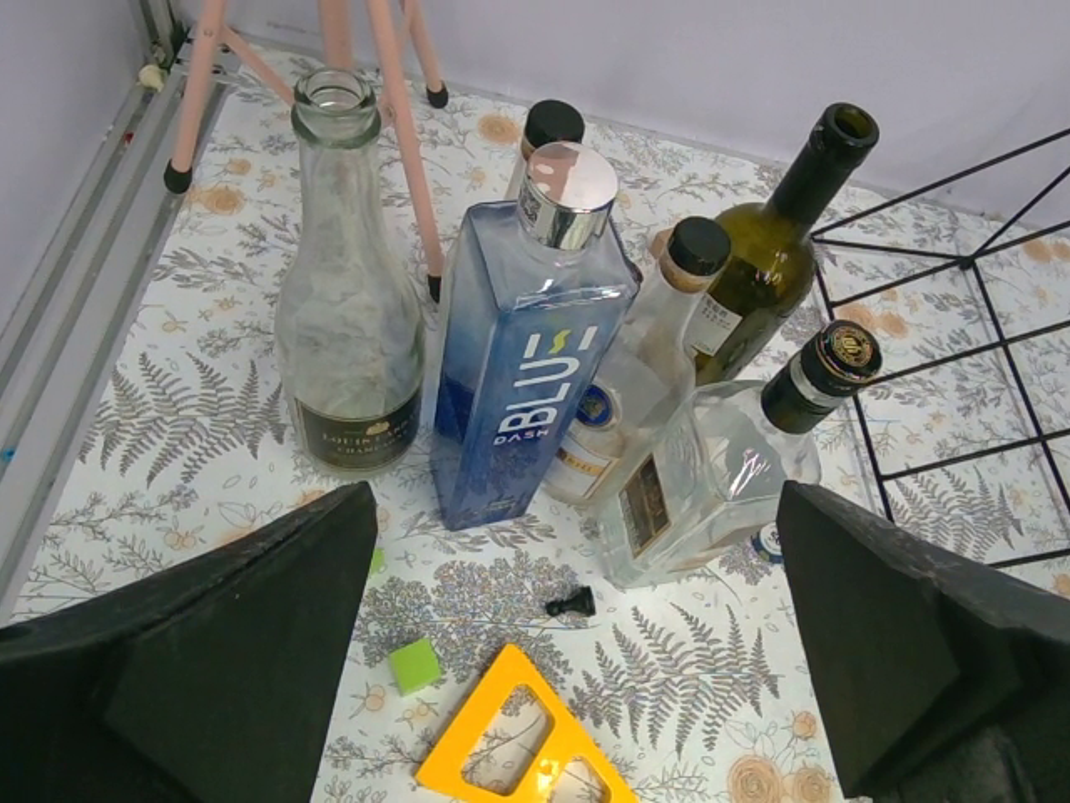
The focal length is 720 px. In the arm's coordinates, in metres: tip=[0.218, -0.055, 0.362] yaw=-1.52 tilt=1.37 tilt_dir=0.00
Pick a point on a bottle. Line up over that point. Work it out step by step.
Bottle: pixel (769, 271)
Spot straight below the gripper: (448, 695)
Error right in the picture ≈ 0.147 m
Error up in the picture ≈ 0.206 m
Picture right, in the arm's axes = (cos(yaw), sin(yaw)) = (cos(-1.52), sin(-1.52)) = (0.051, -0.999)
Picture up, in the arm's axes = (-sin(yaw), cos(yaw)) = (0.999, 0.051)
Move = error right × picture right + error up × picture up = 0.147 × (0.051, -0.999) + 0.206 × (0.999, 0.051) = (0.213, -0.136) m
Target = tip + move = (0.218, -0.055) + (0.213, -0.136) = (0.431, -0.191) m
Length of the move = √(0.213² + (-0.136)²) = 0.253 m
Lined up already (within 0.02 m)? 0.253 ≥ 0.02, so no
